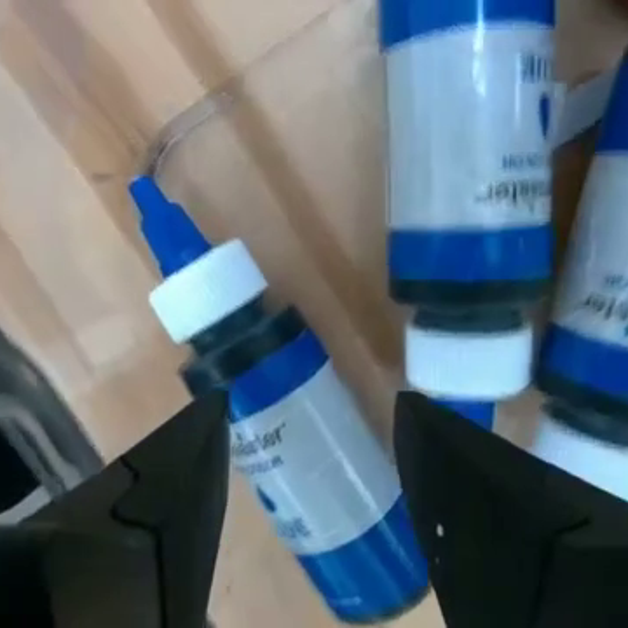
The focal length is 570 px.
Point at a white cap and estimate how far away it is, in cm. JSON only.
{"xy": [208, 290], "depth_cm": 12.8}
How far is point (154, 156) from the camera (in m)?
0.16
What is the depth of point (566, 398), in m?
0.12
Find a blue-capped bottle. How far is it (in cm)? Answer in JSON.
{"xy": [466, 46], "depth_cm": 10.2}
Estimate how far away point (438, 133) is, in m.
0.11
